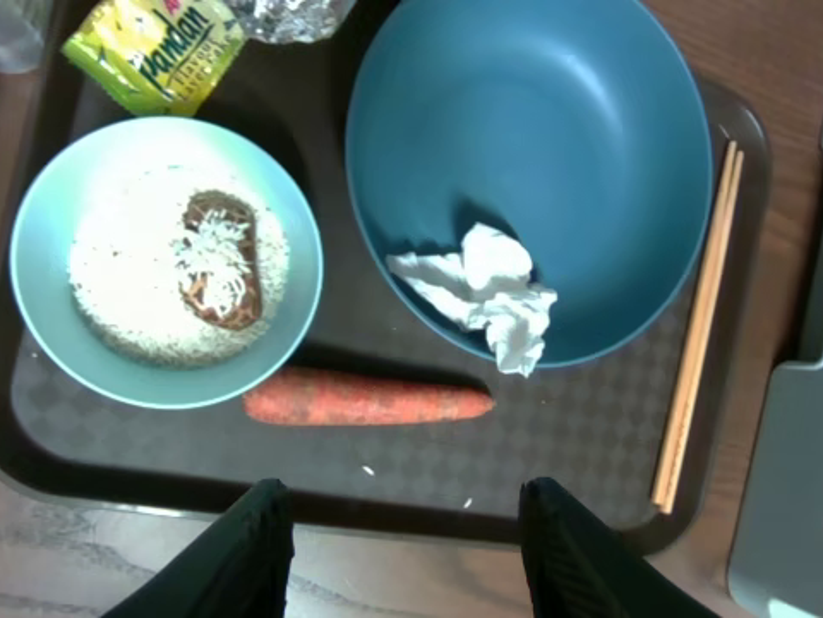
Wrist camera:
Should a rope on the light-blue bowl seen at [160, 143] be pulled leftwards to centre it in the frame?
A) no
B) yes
A
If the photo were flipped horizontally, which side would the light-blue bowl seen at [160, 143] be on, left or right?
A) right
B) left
A
